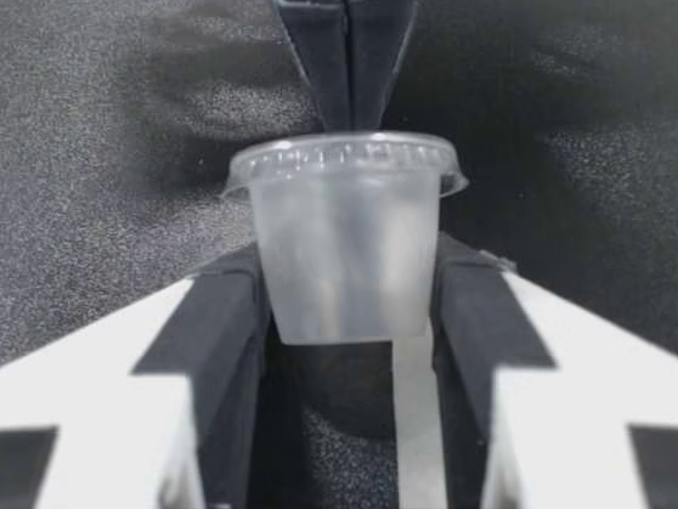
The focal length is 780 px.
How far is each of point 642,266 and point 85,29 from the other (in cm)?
13.5

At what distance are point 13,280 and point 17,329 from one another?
0.036 ft

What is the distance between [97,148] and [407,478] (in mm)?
96

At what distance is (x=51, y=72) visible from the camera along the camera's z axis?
17.8 centimetres

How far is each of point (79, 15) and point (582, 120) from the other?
0.12m

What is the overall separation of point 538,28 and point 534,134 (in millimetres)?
27

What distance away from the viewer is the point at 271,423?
0.14 metres

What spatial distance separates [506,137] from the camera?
0.530 feet

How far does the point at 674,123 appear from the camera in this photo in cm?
15.9

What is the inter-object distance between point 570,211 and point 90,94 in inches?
4.26

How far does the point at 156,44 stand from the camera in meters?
0.18

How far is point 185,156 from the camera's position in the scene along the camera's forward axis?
0.548ft

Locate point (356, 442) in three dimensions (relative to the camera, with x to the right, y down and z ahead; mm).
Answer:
(3, 34, 139)

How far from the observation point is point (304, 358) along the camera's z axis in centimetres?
14.6

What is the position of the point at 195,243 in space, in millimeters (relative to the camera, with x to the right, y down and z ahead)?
(-29, -2, 156)

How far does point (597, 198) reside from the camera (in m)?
0.15

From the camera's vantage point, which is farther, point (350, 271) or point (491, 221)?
point (491, 221)

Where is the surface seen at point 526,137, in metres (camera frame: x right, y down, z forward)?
(0.039, -0.024, 0.161)

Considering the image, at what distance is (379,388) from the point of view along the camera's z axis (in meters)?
0.14

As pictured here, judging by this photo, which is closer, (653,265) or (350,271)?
(350,271)
